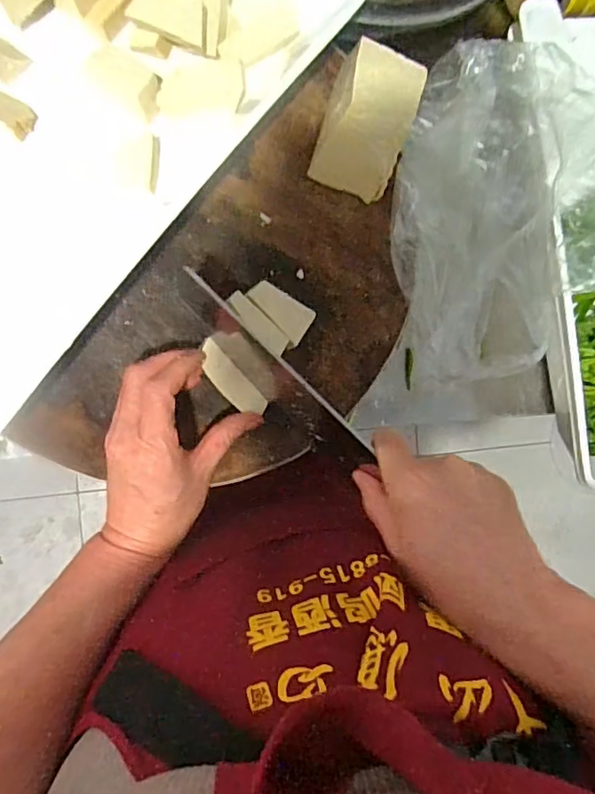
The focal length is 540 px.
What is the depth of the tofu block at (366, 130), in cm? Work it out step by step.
Edge pixels: (394, 50), (336, 189)
Actual size ~ 11.1 cm
Size in the image = sqrt((394 - 336)**2 + (189 - 50)**2) = 151 px
Depth = focal length * actual size / size in the image = 540 * 11.1 / 151 = 39.7 cm
